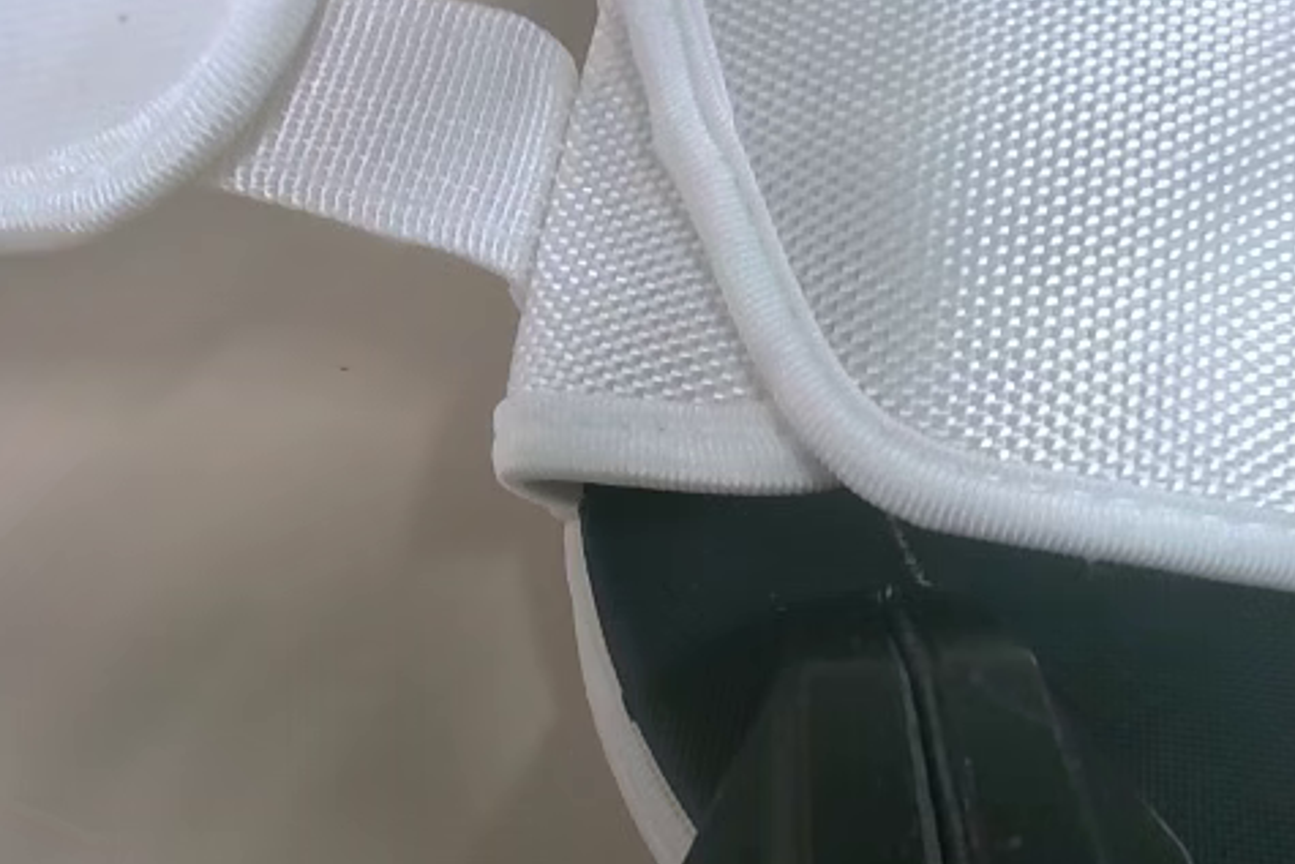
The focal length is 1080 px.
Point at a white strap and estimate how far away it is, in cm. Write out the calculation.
Pixel: (418, 129)
Edge pixels: (299, 78), (554, 166)
Size in pixels = √((554 - 299)² + (166 - 78)²) = 270 px
Real size ≈ 2.5 cm
Depth = focal length · real size / size in pixels = 1080 · 2.5 / 270 = 10.0 cm
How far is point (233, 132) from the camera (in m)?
0.10
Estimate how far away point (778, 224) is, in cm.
9.2
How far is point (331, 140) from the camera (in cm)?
10.3
